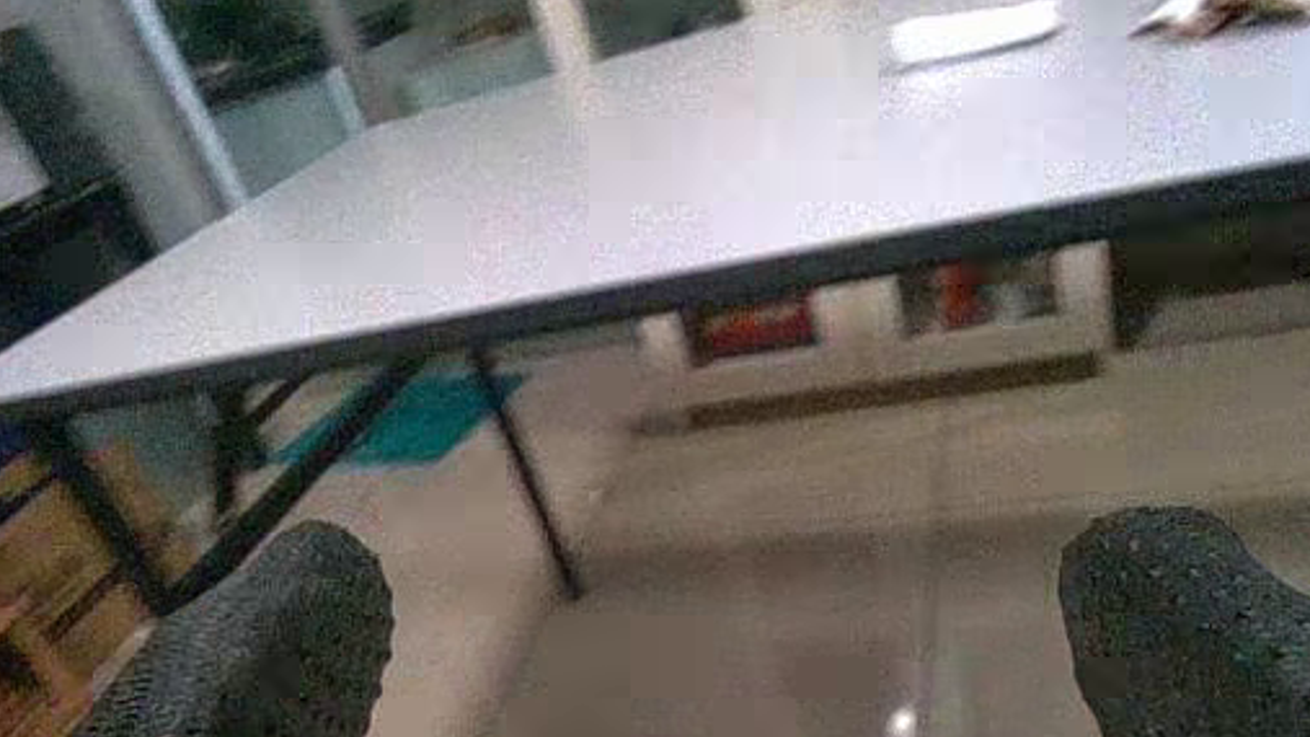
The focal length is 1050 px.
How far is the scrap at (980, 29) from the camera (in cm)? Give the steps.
Actual span ≈ 10.4 cm
Opposite edges: (889, 48), (1059, 14)
Apparent span = sqrt((1059 - 889)^2 + (48 - 14)^2) = 173 px
Distance from the camera = focal length * actual span / apparent span = 1050 * 10.4 / 173 = 63.1 cm
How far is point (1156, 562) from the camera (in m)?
0.085
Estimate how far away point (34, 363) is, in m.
0.764
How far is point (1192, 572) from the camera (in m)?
0.081
